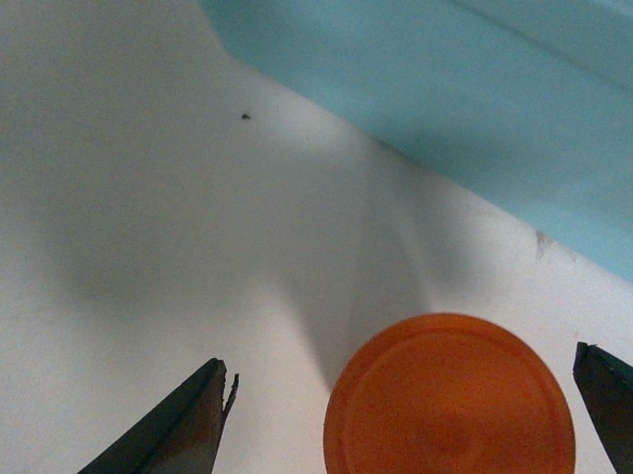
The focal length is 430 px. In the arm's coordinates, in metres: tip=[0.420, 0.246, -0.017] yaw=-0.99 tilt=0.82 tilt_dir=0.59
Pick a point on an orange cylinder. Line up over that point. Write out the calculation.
Orange cylinder: pixel (450, 418)
Going straight down, the gripper lands at: (381, 362)
Error right in the image ≈ 0.012 m
Error up in the image ≈ -0.011 m
Image right, in the arm's axes = (cos(yaw), sin(yaw)) = (cos(-0.99), sin(-0.99)) = (0.549, -0.836)
Image up, in the arm's axes = (-sin(yaw), cos(yaw)) = (0.836, 0.549)
Move = error right · image right + error up · image up = 0.012 · (0.549, -0.836) + (-0.011) · (0.836, 0.549) = (-0.003, -0.016) m
Target = tip + move = (0.420, 0.246) + (-0.003, -0.016) = (0.417, 0.230) m
Length of the move = √((-0.003)² + (-0.016)²) = 0.016 m
Lined up already (within 0.02 m)? 0.016 < 0.02, so yes
